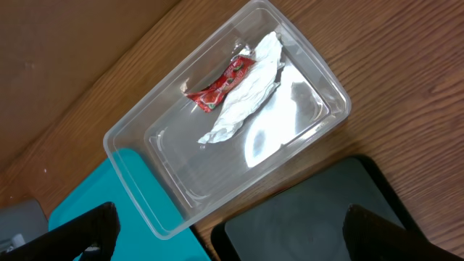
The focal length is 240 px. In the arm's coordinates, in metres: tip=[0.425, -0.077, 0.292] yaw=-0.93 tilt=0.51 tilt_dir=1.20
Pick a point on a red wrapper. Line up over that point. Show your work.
Red wrapper: pixel (206, 98)
Going straight down, the gripper lands at: (282, 150)
Offset right in the picture ≈ -0.123 m
Offset up in the picture ≈ 0.086 m
Picture right, in the arm's axes = (cos(yaw), sin(yaw)) = (cos(-0.93), sin(-0.93)) = (0.598, -0.802)
Picture up, in the arm's axes = (-sin(yaw), cos(yaw)) = (0.802, 0.598)
Move = offset right * picture right + offset up * picture up = -0.123 * (0.598, -0.802) + 0.086 * (0.802, 0.598) = (-0.005, 0.150) m
Goal = tip + move = (0.425, -0.077) + (-0.005, 0.150) = (0.420, 0.073) m
Distance to move = sqrt((-0.005)^2 + 0.150^2) = 0.150 m
Lined up before moving (within 0.02 m)? 0.150 >= 0.02, so no
